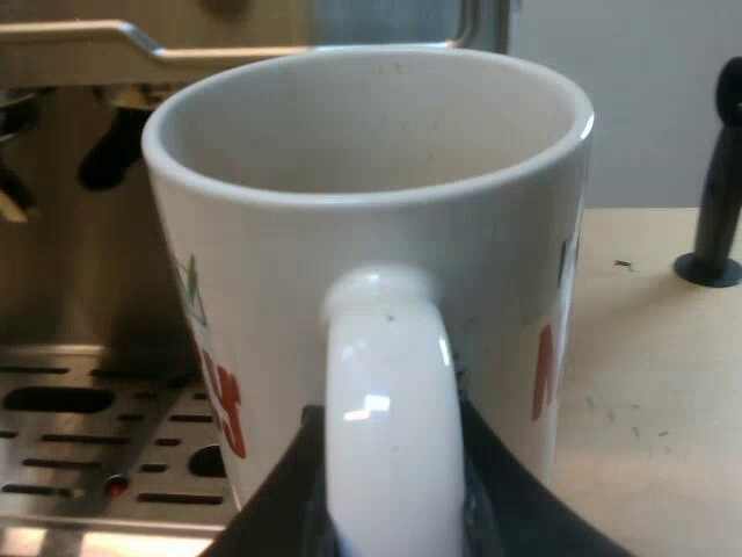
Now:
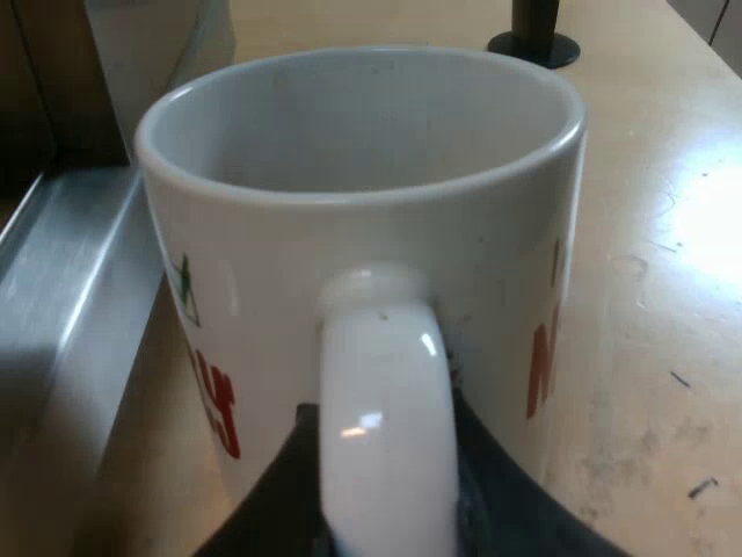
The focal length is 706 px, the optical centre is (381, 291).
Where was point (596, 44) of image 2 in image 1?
out of view
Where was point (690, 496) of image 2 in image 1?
out of view
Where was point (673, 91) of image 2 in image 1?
out of view
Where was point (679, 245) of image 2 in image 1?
out of view
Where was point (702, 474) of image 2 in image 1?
out of view
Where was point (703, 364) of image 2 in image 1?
out of view
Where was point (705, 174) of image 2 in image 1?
out of view
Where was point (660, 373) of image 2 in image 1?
out of view
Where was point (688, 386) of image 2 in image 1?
out of view
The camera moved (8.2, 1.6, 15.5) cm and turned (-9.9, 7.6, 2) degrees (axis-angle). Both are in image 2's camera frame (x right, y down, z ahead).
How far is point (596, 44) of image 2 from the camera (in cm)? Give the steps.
Match in image 1: out of view, so can't triangulate
Depth by eye ≈ 40.5 cm
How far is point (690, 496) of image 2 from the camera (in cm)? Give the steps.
Match in image 1: out of view, so can't triangulate
Depth by eye ≈ 18.4 cm
